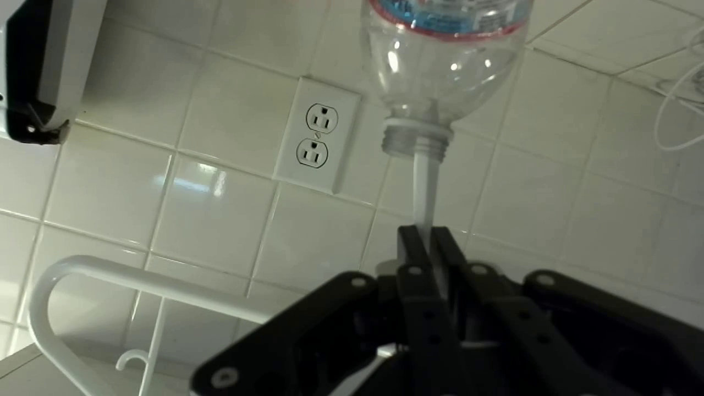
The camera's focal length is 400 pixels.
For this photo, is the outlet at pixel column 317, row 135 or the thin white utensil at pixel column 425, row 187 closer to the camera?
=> the thin white utensil
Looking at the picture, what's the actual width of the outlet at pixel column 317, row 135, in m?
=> roughly 0.070 m
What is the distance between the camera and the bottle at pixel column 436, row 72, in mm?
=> roughly 151 mm
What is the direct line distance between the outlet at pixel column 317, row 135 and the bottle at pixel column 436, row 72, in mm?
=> roughly 292 mm
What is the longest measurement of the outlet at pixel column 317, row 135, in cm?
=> roughly 11.1 cm
